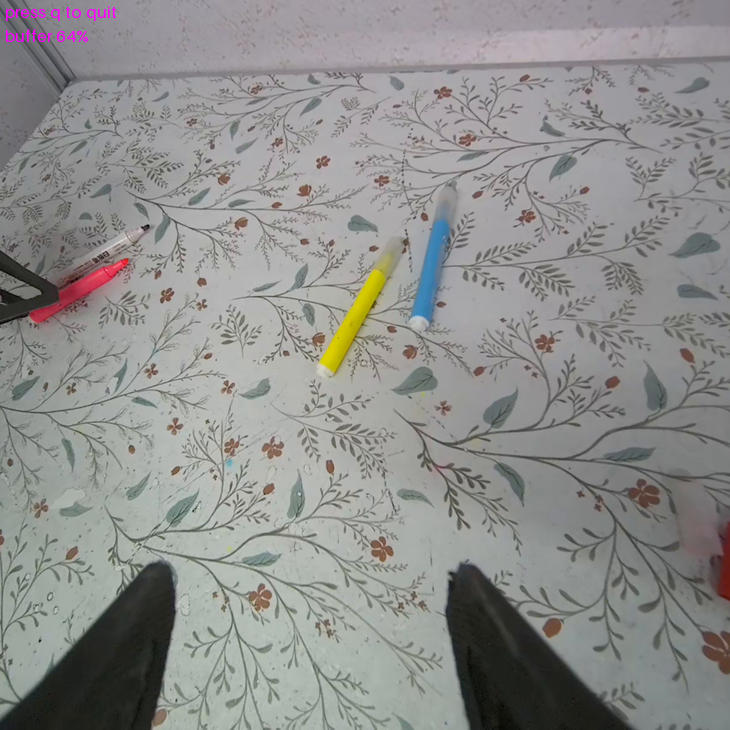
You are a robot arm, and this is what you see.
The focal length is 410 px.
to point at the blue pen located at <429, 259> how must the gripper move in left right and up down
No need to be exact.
right: 10 centimetres, up: 0 centimetres

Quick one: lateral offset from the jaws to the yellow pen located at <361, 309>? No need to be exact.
right: 5 centimetres

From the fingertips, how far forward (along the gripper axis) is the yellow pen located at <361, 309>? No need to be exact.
roughly 26 centimetres

